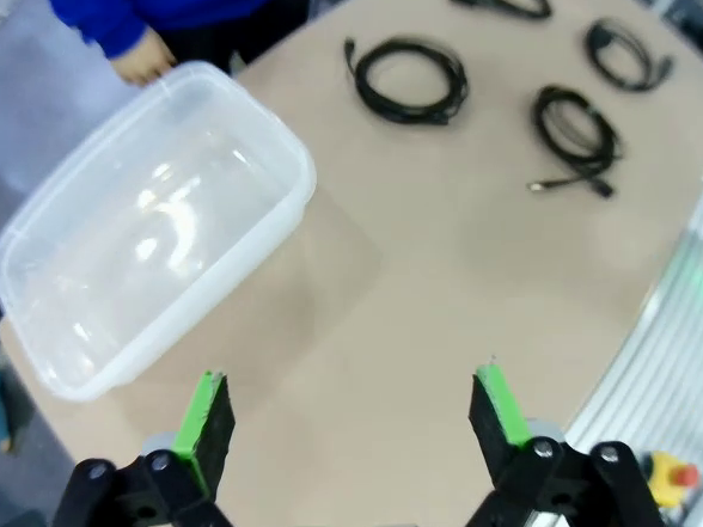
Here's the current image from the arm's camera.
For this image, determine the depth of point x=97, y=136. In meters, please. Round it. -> 0.38 m.
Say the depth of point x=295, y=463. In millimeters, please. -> That's 411 mm.
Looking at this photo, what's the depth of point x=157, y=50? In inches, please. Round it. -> About 21 in.
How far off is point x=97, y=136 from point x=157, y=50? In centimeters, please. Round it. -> Roughly 24 cm in a straight line.
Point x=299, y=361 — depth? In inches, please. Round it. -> I'd estimate 17 in.
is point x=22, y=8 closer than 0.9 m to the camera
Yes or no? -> no
